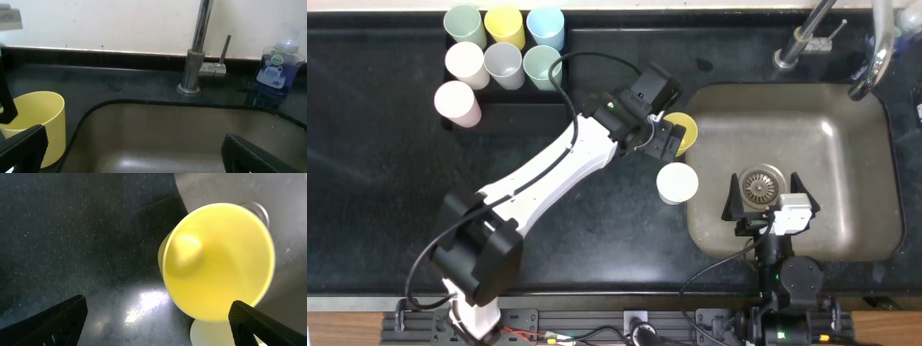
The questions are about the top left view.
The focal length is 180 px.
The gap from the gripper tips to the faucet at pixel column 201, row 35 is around 31 centimetres.
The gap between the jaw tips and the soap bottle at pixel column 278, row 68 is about 43 centimetres.
